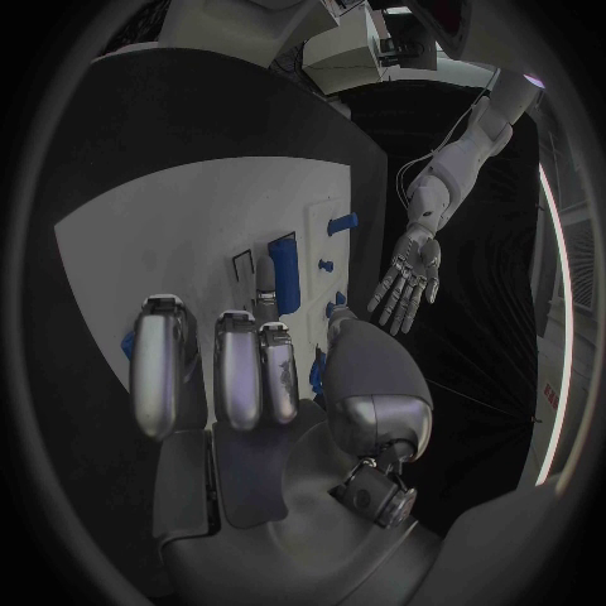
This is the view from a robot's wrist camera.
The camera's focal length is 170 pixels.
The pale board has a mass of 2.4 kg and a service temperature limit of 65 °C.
[request] Measure how far the surface at <250, 283> and the block @ <283, 270> are from each other. No need to be exact.
[reply] Straight line: 34mm.
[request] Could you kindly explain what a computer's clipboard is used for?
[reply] It temporarily holds data that has been copied or cut so that it can be pasted elsewhere.
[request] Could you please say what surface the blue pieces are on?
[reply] They are on a pale white or grey board set against a dark surface.
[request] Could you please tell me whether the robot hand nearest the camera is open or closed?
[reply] Partly open, fingers slightly curled.
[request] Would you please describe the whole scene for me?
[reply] A metallic grey robot hand fills the lower part of the view, reaching over a pale board that holds several blue pieces. Another robot arm with a silver hand extends from the upper right over a dark area. A bright strip of light runs along the right side, and the edges of the view are dark and curved.
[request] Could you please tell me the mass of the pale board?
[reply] The pale board has a mass of 2.4 kg.
